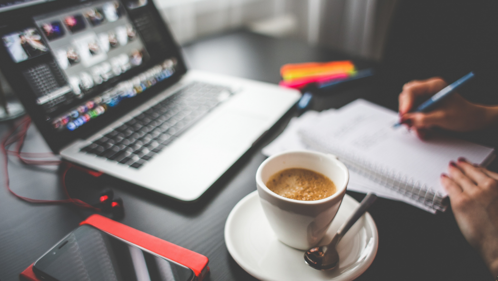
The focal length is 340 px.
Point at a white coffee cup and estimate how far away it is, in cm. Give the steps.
Pixel: (301, 213)
Endpoints: (293, 246), (309, 151)
Apparent size = sqrt((309 - 293)**2 + (246 - 151)**2) = 96 px
True size ~ 8.8 cm
Distance from the camera = focal length * true size / apparent size = 340 * 8.8 / 96 = 31.2 cm
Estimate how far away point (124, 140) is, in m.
0.465
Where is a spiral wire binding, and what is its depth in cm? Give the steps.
Pixel: (386, 176)
Endpoints: (302, 135), (447, 206)
Apparent size = sqrt((447 - 302)**2 + (206 - 135)**2) = 161 px
True size ~ 18.7 cm
Distance from the camera = focal length * true size / apparent size = 340 * 18.7 / 161 = 39.5 cm
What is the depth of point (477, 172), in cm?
38.7
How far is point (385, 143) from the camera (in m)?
0.451
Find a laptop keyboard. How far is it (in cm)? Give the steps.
Pixel: (157, 125)
Endpoints: (100, 157), (225, 87)
Apparent size = sqrt((225 - 100)**2 + (157 - 87)**2) = 143 px
True size ~ 20.8 cm
Distance from the camera = focal length * true size / apparent size = 340 * 20.8 / 143 = 49.5 cm
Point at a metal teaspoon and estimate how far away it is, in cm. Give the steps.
Pixel: (329, 250)
Endpoints: (313, 268), (373, 194)
Apparent size = sqrt((373 - 313)**2 + (268 - 194)**2) = 95 px
True size ~ 8.8 cm
Distance from the camera = focal length * true size / apparent size = 340 * 8.8 / 95 = 31.5 cm
